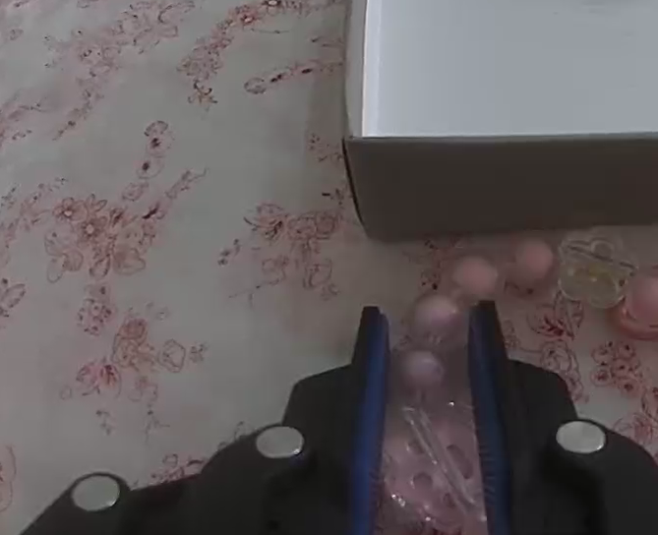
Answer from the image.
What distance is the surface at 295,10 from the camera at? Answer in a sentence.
The camera is separated from the surface at 295,10 by 20.6 centimeters.
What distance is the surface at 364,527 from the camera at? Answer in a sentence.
The camera is separated from the surface at 364,527 by 6.8 centimeters.
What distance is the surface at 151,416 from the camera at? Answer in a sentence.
The camera is separated from the surface at 151,416 by 13.4 centimeters.
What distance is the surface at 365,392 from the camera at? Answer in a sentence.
The camera is separated from the surface at 365,392 by 8.9 centimeters.
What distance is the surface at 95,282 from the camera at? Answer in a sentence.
The camera is separated from the surface at 95,282 by 15.7 centimeters.
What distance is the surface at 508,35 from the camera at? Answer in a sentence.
The camera is separated from the surface at 508,35 by 17.8 centimeters.
